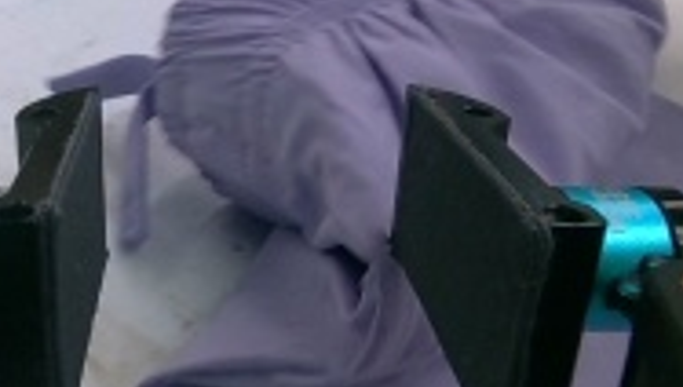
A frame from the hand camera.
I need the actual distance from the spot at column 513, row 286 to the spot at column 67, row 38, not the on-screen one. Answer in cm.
Approximately 16.9 centimetres.
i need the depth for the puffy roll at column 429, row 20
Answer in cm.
Roughly 17.8 centimetres from the viewpoint.
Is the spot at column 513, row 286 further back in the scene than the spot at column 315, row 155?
no
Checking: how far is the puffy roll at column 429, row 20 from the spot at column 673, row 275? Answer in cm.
roughly 10.9 centimetres
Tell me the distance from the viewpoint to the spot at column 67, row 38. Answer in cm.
About 21.5 centimetres.
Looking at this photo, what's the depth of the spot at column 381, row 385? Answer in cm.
About 15.5 centimetres.
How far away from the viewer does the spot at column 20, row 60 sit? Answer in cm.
Depth: 20.2 centimetres.
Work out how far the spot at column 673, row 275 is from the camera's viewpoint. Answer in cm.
Roughly 7.9 centimetres from the viewpoint.
